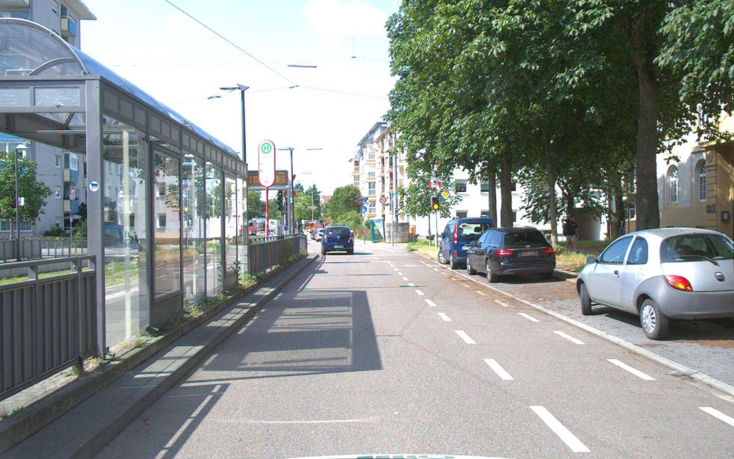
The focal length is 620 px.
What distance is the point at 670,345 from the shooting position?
7.91 metres

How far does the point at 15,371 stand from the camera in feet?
13.9

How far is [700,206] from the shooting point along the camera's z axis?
3570 centimetres

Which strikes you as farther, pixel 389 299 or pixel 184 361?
pixel 389 299

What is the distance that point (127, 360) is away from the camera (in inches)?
231

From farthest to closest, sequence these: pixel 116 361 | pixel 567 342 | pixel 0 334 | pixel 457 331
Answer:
pixel 457 331 > pixel 567 342 > pixel 116 361 > pixel 0 334

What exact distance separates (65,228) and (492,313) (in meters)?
56.4

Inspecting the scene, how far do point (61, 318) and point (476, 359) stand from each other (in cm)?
443

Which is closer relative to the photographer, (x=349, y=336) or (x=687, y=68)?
(x=349, y=336)

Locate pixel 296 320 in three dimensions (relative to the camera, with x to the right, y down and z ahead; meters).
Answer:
(-1.26, 1.49, 10.16)

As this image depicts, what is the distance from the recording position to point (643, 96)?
16.7 meters

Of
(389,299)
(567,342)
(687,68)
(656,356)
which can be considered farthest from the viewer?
(389,299)

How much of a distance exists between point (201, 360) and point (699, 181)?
1443 inches

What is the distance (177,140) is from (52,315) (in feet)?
13.0

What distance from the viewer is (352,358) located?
7231 mm

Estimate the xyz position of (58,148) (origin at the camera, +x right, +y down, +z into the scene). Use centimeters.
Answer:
(-419, -98, 823)

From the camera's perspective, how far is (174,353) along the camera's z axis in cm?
687

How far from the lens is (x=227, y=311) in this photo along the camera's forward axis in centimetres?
1028

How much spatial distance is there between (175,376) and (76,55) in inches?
119

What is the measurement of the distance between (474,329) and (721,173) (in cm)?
2991

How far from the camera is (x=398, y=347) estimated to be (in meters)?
7.95

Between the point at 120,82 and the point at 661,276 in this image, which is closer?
the point at 120,82

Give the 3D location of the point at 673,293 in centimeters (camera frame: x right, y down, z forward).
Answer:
(397, 86, 814)
